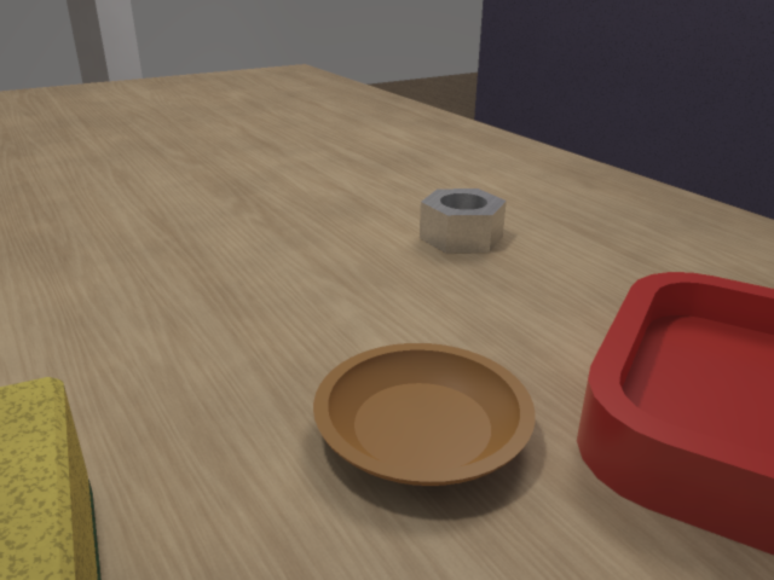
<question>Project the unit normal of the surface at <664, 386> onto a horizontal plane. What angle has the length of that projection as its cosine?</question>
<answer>about 90°</answer>
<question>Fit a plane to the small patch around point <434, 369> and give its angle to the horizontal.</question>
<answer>about 42°</answer>
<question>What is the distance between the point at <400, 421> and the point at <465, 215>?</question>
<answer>about 14.0 cm</answer>
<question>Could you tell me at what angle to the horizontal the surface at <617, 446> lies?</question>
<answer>about 90°</answer>
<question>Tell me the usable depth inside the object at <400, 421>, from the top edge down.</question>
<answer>about 0.9 cm</answer>
